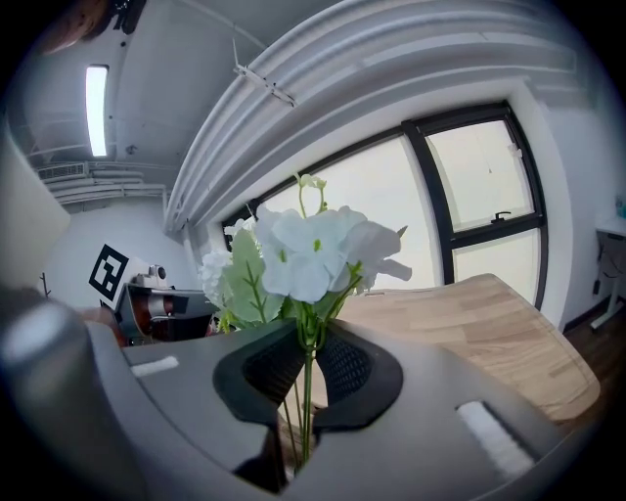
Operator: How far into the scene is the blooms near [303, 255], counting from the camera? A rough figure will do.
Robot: Around 4 inches
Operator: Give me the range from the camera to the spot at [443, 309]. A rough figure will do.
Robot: Around 18 inches
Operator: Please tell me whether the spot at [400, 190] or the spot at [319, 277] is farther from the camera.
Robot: The spot at [400, 190]
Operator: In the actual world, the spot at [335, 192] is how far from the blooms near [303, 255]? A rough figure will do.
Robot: Around 49 inches
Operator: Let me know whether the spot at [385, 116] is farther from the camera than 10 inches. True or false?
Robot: True
